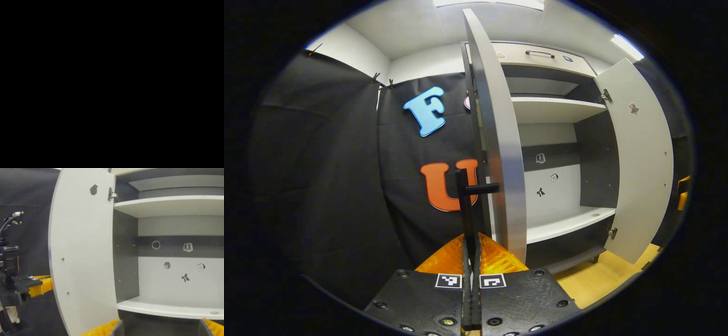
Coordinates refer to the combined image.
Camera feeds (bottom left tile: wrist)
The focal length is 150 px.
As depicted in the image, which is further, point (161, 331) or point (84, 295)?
point (161, 331)

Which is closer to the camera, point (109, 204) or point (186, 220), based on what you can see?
point (109, 204)

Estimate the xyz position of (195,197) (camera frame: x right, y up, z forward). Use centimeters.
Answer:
(24.8, 20.5, 38.1)

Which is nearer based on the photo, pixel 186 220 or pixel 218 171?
pixel 218 171

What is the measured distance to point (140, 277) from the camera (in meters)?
0.854

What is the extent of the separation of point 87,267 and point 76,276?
0.056 meters

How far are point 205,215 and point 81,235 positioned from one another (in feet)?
1.996

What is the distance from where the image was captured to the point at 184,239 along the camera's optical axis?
70.2cm

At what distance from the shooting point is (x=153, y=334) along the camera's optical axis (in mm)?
664

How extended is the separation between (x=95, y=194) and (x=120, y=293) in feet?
1.603

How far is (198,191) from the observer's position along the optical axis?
0.608 meters

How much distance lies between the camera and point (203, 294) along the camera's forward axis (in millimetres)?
651

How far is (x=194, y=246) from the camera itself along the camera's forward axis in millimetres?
672

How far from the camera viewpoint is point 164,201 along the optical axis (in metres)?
0.454

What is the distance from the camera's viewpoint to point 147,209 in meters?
0.590

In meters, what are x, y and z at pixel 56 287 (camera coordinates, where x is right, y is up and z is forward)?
(-0.151, -0.098, 0.357)

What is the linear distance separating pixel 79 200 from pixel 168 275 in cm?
63.3
